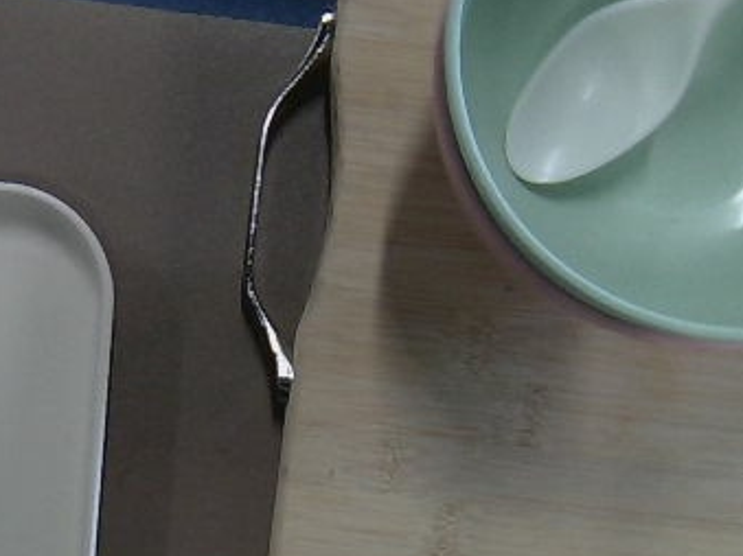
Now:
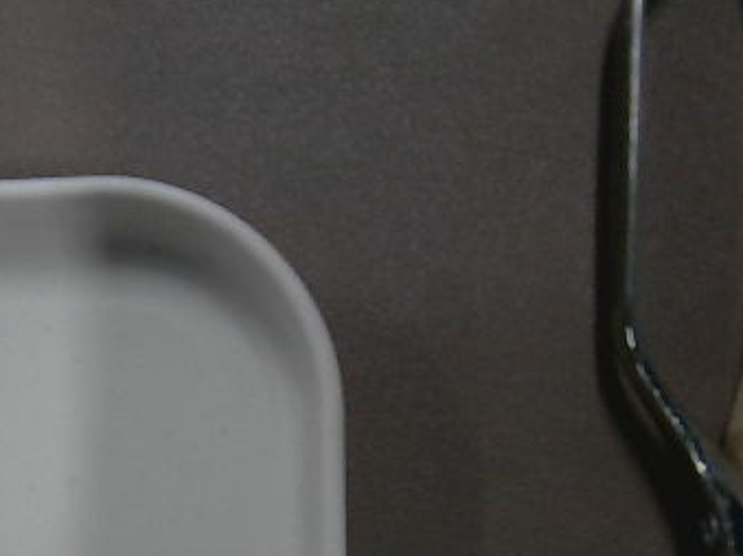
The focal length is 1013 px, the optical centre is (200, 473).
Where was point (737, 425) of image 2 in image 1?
[295, 329]
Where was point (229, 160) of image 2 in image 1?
[74, 179]
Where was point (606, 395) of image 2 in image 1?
[242, 311]
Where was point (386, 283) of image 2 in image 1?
[145, 247]
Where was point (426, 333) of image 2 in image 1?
[161, 273]
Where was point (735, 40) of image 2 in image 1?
[316, 149]
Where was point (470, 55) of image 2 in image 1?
[193, 142]
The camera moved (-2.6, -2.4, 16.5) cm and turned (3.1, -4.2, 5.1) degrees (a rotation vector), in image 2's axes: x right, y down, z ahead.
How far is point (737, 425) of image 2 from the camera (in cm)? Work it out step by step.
Same point in image 1: (295, 329)
Lens distortion: small
Corrected for the turn = (295, 329) rotated by (-3.1, 4.2, -5.1) degrees = (359, 372)
Parallax in x = 359 − 737 = -378 px
Pixels from centre = 359 − 200 = 159 px
Depth = (focal length × move right − pixels from centre × move ahead) / parallax = (1013 × (-2.6) − 159 × 16.5) / (-378) = (-2633.8 − 2623.5) / (-378) = -5257.3 / (-378) = 13.9 cm
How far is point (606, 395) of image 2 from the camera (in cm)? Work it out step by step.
Same point in image 1: (242, 311)
Lens distortion: small
Corrected for the turn = (242, 311) rotated by (-3.1, 4.2, -5.1) degrees = (304, 360)
Parallax in x = 304 − 606 = -302 px
Pixels from centre = 304 − 200 = 104 px
Depth = (focal length × move right − pixels from centre × move ahead) / parallax = (1013 × (-2.6) − 104 × 16.5) / (-302) = (-2633.8 − 1716) / (-302) = -4349.8 / (-302) = 14.4 cm
